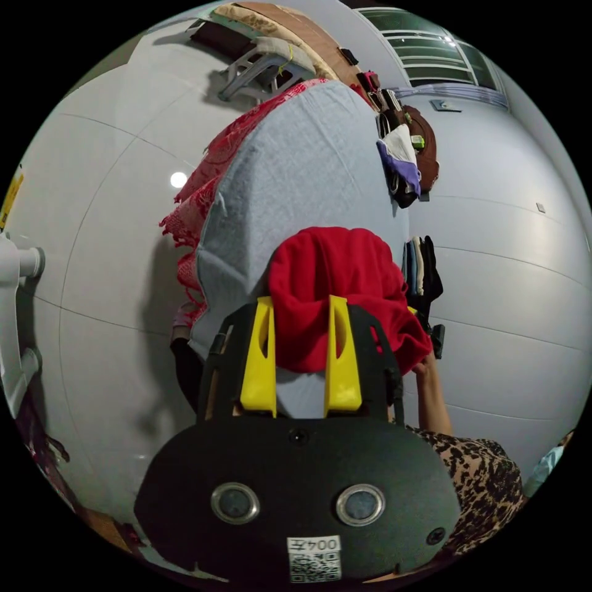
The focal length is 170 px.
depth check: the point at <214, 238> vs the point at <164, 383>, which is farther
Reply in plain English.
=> The point at <164, 383> is farther.
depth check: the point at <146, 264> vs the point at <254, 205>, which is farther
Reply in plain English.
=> The point at <146, 264> is farther.
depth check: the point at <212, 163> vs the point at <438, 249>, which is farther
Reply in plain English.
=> The point at <438, 249> is farther.
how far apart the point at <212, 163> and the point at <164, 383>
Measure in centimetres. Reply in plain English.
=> The distance is about 117.5 centimeters.
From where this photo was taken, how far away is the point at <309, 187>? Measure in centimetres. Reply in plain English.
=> The point at <309, 187> sits about 23.1 centimeters away.
